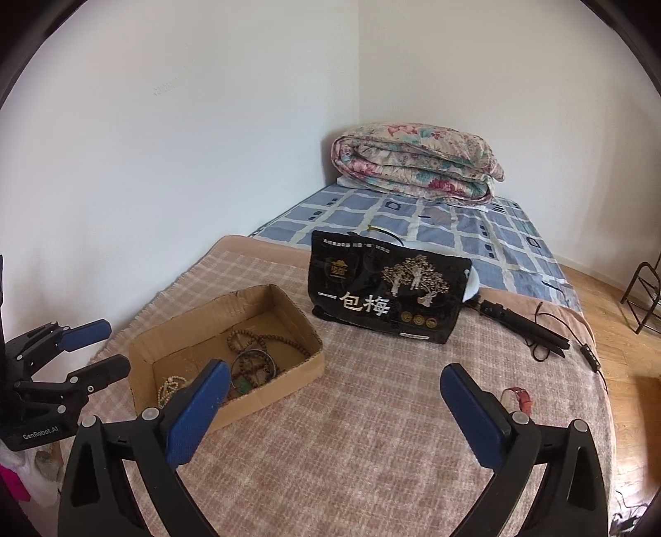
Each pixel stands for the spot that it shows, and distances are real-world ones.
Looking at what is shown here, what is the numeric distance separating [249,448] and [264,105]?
83.7 centimetres

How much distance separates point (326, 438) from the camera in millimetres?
268

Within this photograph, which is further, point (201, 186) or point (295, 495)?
point (201, 186)

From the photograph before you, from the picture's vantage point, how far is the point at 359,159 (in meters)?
1.01

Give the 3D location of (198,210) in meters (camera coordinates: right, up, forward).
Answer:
(-0.329, 0.187, 0.541)

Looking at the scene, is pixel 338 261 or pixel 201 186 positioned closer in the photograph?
pixel 338 261

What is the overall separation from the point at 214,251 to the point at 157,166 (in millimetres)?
270

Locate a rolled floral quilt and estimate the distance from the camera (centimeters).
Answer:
(417, 163), 93.7 centimeters

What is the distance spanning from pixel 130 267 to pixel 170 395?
29.2 centimetres

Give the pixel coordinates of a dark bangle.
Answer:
(253, 368)

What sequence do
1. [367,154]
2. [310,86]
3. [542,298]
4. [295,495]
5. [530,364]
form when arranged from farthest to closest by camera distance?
[367,154] → [310,86] → [542,298] → [530,364] → [295,495]

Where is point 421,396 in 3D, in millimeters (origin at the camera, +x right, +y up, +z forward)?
(120, -149, 309)

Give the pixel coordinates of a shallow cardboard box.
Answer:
(312, 364)

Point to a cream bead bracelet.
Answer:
(167, 388)

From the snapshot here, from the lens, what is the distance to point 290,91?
686 millimetres

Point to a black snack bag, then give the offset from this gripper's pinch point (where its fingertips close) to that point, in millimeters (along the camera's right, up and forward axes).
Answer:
(388, 291), offset (83, 29, 244)

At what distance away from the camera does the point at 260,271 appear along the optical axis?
545mm

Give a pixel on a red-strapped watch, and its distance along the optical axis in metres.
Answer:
(521,397), 0.233 metres

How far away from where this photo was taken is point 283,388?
292 millimetres

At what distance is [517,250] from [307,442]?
32.77 inches

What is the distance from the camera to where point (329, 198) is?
3.293 ft

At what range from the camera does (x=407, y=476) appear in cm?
22.2

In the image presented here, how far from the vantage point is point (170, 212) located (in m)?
0.46
